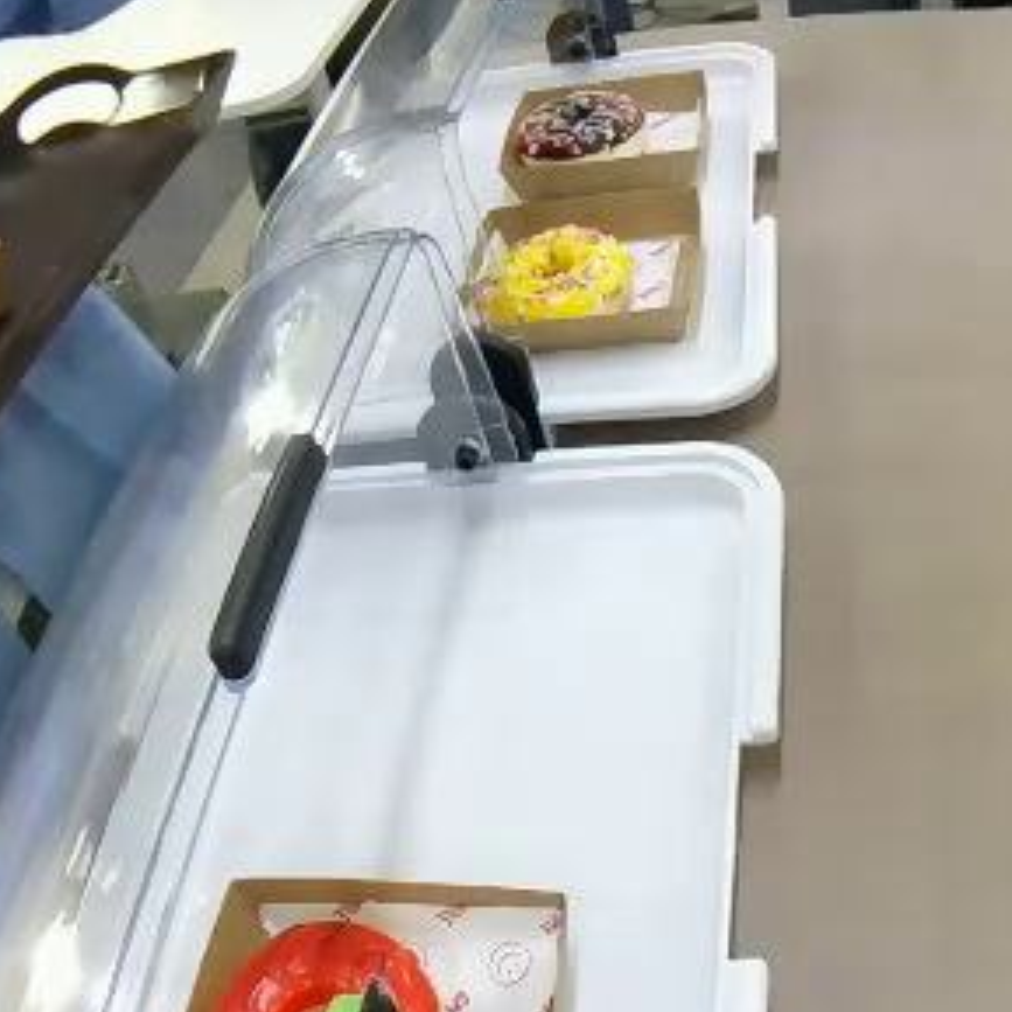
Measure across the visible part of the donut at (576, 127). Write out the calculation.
True size ≈ 9.1 cm
Edge pixels: (520, 126), (639, 126)
Size in pixels = 639 - 520 = 119 px
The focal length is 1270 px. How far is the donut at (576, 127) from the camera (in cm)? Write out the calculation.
Depth = focal length × true size / size in pixels = 1270 × 9.1 / 119 = 97.1 cm
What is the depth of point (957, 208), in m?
0.847
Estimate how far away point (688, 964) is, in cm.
46.7
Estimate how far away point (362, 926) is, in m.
0.467
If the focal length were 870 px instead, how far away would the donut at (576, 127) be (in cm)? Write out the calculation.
Depth = focal length × true size / size in pixels = 870 × 9.1 / 119 = 66.5 cm
